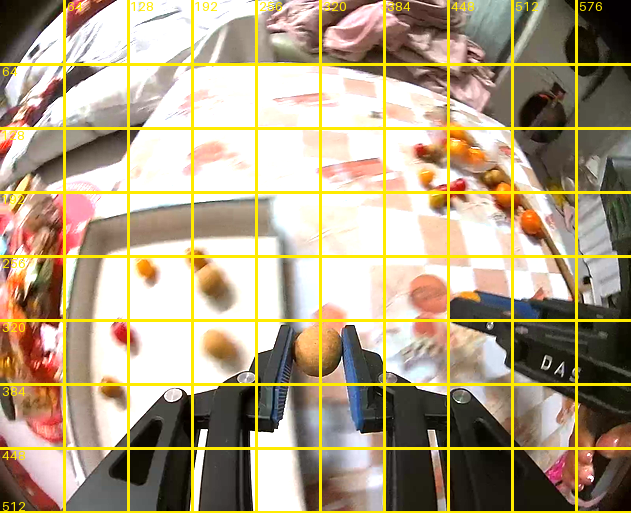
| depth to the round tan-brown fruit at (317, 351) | 106 mm |
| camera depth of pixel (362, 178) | 262 mm |
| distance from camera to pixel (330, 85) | 340 mm |
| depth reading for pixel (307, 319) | 198 mm |
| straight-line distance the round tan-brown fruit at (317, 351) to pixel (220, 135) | 294 mm |
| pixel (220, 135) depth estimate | 265 mm |
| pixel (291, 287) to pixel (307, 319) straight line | 31 mm |
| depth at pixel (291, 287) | 206 mm |
